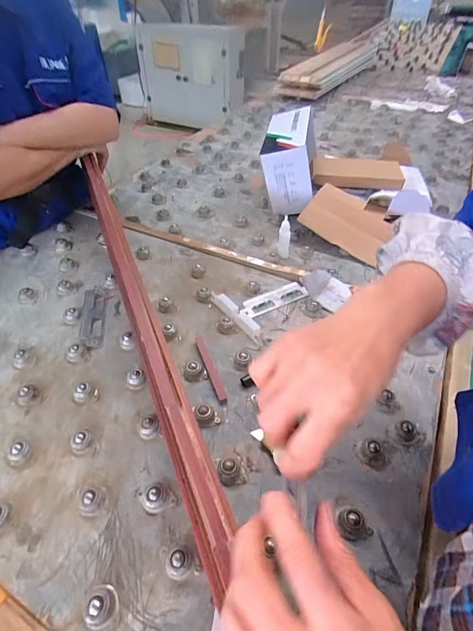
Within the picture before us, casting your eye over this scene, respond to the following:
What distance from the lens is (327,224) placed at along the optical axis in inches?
27.62

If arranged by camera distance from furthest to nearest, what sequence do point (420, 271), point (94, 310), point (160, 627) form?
point (94, 310)
point (160, 627)
point (420, 271)

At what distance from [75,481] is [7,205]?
1.864ft

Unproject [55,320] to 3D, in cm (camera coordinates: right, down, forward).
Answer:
(-31.5, 0.8, 58.7)

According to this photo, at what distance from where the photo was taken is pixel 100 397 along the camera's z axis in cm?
47.8

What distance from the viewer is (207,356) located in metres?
0.514

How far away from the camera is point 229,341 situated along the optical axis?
54.4cm

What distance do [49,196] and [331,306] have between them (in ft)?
2.111

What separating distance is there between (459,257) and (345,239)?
0.442 metres

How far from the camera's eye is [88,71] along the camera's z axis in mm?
712

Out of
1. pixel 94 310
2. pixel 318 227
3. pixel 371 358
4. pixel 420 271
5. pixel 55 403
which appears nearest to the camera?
pixel 371 358

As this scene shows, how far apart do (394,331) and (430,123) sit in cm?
137.5

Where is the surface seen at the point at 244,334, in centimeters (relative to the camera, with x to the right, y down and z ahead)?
(1.2, 3.2, 55.0)

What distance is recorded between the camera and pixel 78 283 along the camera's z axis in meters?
0.652

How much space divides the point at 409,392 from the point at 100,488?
42.3 cm

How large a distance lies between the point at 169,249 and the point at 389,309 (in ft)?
1.840

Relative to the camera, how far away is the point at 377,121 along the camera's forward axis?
129.1 centimetres

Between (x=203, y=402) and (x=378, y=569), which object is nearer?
(x=378, y=569)

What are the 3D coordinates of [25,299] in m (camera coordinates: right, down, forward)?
(-0.387, -0.030, 0.619)

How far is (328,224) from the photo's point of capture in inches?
27.60

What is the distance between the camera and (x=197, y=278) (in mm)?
654

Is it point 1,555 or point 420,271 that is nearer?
point 420,271

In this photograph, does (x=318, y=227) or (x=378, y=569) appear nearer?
(x=378, y=569)
